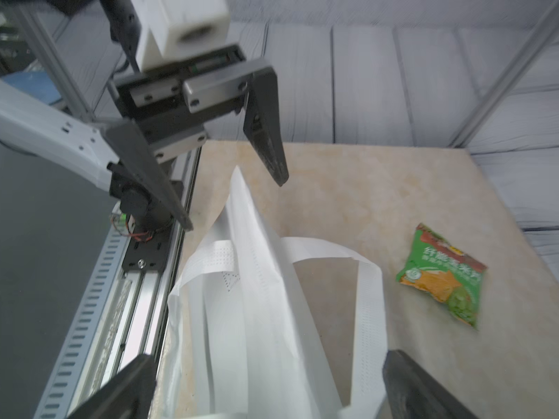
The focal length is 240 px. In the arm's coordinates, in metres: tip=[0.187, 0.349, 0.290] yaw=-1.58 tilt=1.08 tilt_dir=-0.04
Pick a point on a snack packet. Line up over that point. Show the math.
Snack packet: pixel (441, 271)
Where the gripper would land: (256, 388)
Offset right in the image ~ 0.297 m
Offset up in the image ~ 0.151 m
Image right, in the arm's axes = (cos(yaw), sin(yaw)) = (cos(-1.58), sin(-1.58)) = (-0.009, -1.000)
Image up, in the arm's axes = (-sin(yaw), cos(yaw)) = (1.000, -0.009)
Move = offset right * image right + offset up * image up = 0.297 * (-0.009, -1.000) + 0.151 * (1.000, -0.009) = (0.148, -0.298) m
New position = tip + move = (0.187, 0.349) + (0.148, -0.298) = (0.335, 0.051) m
Distance to move = sqrt(0.148**2 + (-0.298)**2) = 0.333 m
Lined up already (within 0.02 m)? 0.333 >= 0.02, so no
